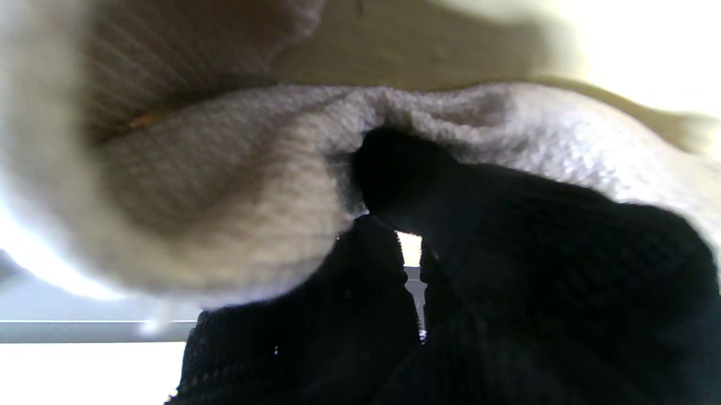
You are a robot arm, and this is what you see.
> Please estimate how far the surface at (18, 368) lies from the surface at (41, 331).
approximately 1.8 in
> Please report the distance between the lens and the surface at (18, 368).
approximately 14.3 in
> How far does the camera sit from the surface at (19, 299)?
approximately 15.9 in
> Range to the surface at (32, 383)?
approximately 14.2 in
